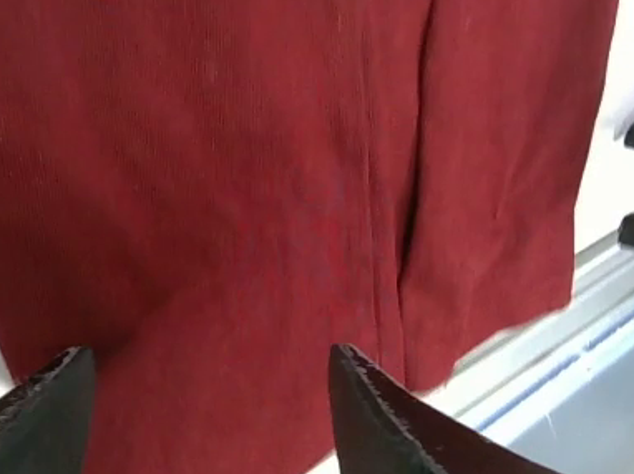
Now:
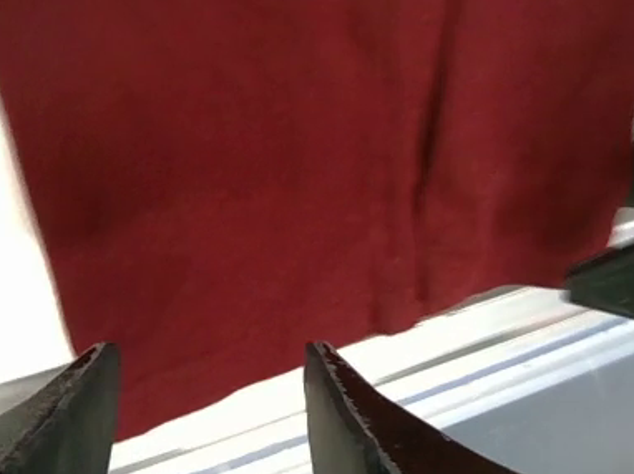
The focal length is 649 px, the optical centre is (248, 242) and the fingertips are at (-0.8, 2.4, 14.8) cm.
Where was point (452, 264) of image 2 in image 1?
[435, 349]
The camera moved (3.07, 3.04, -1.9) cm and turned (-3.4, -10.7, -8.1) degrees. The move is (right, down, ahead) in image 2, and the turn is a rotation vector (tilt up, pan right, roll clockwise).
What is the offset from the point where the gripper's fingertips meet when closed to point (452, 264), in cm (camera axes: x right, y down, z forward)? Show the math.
Same point in image 1: (435, 349)
Lens distortion: small
With the camera's turn undone = (435, 349) rotated by (3.4, 10.7, 8.1) degrees = (557, 352)
Parallax in x = 557 - 452 = 105 px
Pixels from centre = 557 - 248 = 309 px
Depth = (focal length * move right - pixels from centre * move ahead) / parallax = (649 * 3.07 - 309 * (-1.9)) / 105 = (1992.43 - (-587.1)) / 105 = 2579.53 / 105 = 24.6 cm
Right of the camera = (x - centre x) * depth / focal length = (452 - 248) * 24.6 / 649 = 7.7 cm
Down from the camera = (y - centre y) * depth / focal length = (264 - 242) * 24.6 / 649 = 0.8 cm
Offset = (right, down, depth) - fingertips = (7.7, 0.8, 24.6) - (-0.8, 2.4, 14.8) = (8.5, -1.6, 9.8) cm
Would the fingertips close on that exact spot? no
